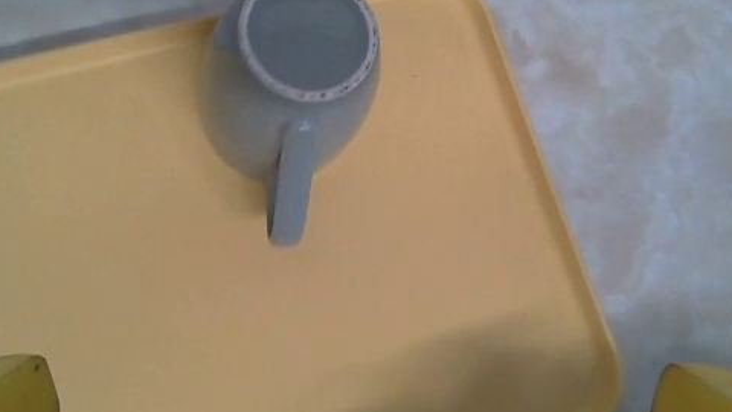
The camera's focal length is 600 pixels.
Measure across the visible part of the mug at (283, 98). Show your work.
True size ≈ 6.8 cm
Opposite edges: (207, 58), (352, 135)
Apparent size = sqrt((352 - 207)^2 + (135 - 58)^2) = 164 px
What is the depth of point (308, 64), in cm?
22.0
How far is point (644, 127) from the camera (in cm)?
37.2
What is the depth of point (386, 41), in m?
0.34
